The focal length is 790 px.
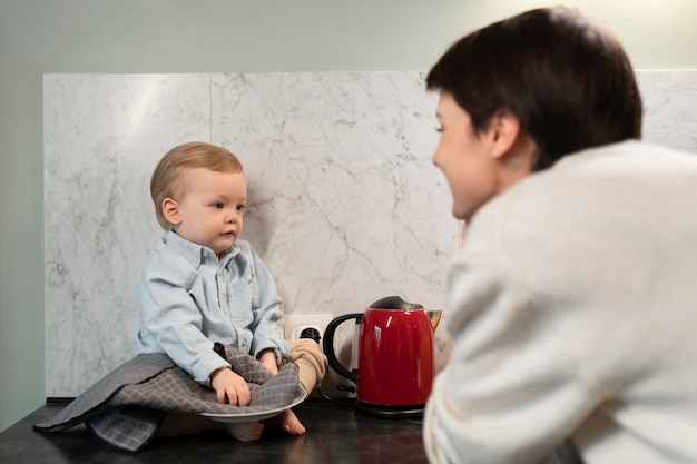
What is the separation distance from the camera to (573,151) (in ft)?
2.71

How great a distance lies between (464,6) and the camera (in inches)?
68.5

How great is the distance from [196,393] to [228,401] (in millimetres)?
65

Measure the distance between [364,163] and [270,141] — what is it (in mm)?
212

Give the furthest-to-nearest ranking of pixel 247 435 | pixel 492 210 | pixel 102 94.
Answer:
pixel 102 94 > pixel 247 435 > pixel 492 210

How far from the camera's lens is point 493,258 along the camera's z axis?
0.69 metres

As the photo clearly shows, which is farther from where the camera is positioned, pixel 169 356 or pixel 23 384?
pixel 23 384

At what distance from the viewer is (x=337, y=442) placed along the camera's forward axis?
1.41 metres

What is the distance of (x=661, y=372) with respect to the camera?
2.27 ft

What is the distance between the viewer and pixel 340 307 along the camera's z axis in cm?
173

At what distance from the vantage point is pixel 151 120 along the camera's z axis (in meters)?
1.72

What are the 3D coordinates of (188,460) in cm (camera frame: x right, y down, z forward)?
(-26, 38, 130)

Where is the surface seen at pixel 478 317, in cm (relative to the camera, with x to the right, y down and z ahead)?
(12, 8, 73)

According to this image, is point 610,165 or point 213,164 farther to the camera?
point 213,164

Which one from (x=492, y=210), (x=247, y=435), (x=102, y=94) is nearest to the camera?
(x=492, y=210)

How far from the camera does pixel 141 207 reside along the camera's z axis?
1.71 metres

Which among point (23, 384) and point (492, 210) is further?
point (23, 384)

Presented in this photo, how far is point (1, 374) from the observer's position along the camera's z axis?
5.74ft

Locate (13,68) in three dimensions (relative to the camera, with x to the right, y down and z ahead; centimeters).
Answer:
(-73, -36, 173)

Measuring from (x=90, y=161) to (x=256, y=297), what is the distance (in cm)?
48

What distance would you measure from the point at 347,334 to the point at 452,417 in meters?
0.97

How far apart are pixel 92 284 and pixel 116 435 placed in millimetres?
446

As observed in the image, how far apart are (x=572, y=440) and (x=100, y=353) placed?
1220 millimetres
